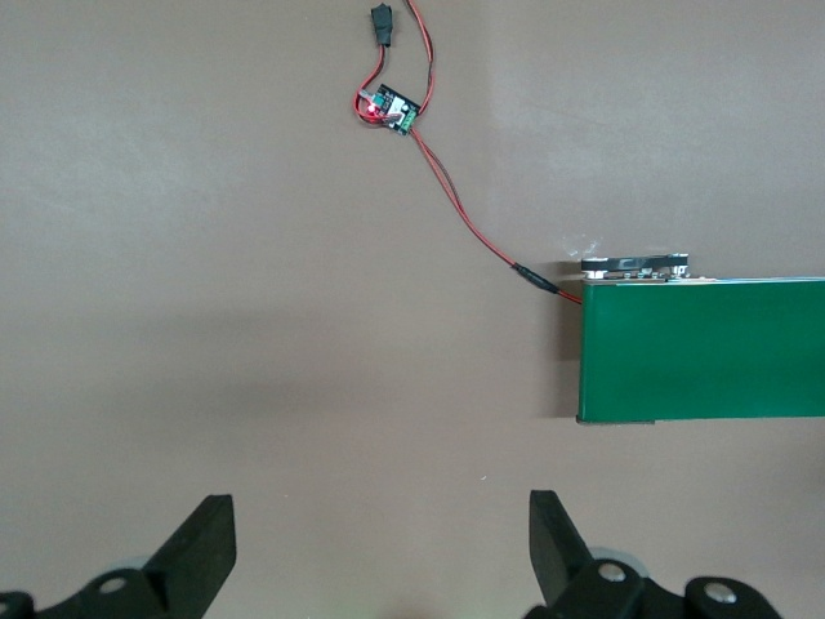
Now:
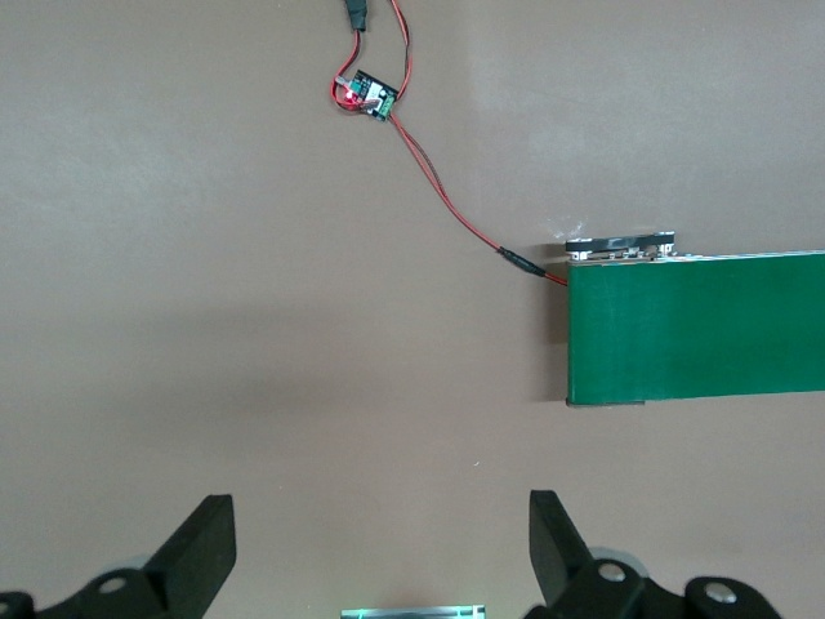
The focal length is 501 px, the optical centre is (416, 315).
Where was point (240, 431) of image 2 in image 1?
[248, 437]
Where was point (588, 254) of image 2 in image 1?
[604, 273]
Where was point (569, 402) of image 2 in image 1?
[579, 419]
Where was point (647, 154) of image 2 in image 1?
[663, 176]
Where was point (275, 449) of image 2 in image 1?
[282, 457]
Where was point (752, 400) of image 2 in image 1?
[759, 423]
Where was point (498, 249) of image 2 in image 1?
[512, 265]
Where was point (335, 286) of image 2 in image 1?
[350, 296]
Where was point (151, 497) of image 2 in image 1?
[155, 501]
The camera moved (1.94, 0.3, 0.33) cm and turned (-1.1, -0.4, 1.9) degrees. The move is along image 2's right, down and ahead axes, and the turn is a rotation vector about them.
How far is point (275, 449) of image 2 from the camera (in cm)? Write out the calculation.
Same point in image 1: (282, 457)
Lens distortion: small
With the camera's turn undone = (282, 457) rotated by (1.1, 0.4, -1.9) degrees = (291, 451)
Shift in x = 291 - 275 = 16 px
Pixels from centre = 291 - 416 = -125 px
Depth = (focal length * move right - pixels from centre * move ahead) / shift = (501 * 1.94 - (-125) * 0.33) / 16 = (971.94 - (-41.25)) / 16 = 1013.19 / 16 = 63.3 cm
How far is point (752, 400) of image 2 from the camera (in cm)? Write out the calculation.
Same point in image 1: (759, 423)
Lens distortion: small
With the camera's turn undone = (759, 423) rotated by (1.1, 0.4, -1.9) degrees = (766, 402)
Shift in x = 766 - 752 = 14 px
Pixels from centre = 766 - 416 = 350 px
Depth = (focal length * move right - pixels from centre * move ahead) / shift = (501 * 1.94 - 350 * 0.33) / 14 = (971.94 - 115.5) / 14 = 856.44 / 14 = 61.2 cm
